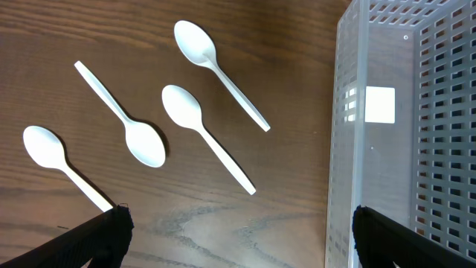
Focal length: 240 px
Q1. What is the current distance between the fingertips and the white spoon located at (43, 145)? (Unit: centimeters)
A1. 30.6 centimetres

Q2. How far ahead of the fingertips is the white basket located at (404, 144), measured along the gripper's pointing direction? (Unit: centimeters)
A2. 19.5 centimetres

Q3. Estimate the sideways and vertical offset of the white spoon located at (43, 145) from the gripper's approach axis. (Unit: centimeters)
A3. 23.7 centimetres to the left, 6.7 centimetres down

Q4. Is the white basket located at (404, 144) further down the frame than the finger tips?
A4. no

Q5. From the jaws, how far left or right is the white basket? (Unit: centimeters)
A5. 20.7 centimetres to the right

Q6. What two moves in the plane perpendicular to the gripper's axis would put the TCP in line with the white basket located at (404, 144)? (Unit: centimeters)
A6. 20.7 centimetres to the right, 7.1 centimetres down

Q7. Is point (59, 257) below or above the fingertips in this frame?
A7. below

